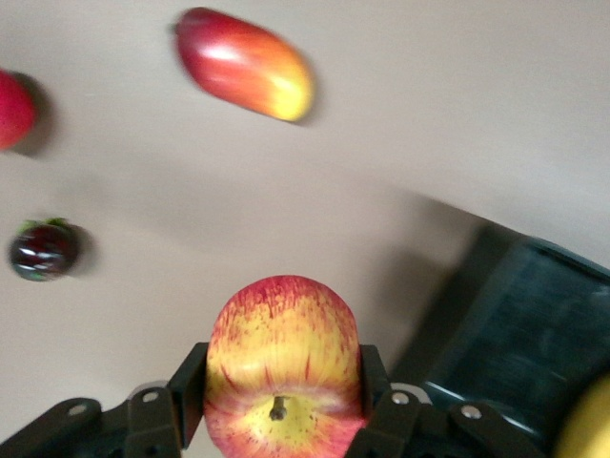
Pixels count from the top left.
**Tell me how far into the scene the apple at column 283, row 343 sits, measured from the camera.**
about 5.3 inches

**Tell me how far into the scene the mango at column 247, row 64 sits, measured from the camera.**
about 11.1 inches

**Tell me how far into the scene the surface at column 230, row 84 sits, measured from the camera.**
about 11.4 inches

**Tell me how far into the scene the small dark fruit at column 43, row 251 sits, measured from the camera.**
about 14.2 inches

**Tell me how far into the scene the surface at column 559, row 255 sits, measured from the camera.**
about 13.3 inches

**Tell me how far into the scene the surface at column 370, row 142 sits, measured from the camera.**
about 13.2 inches

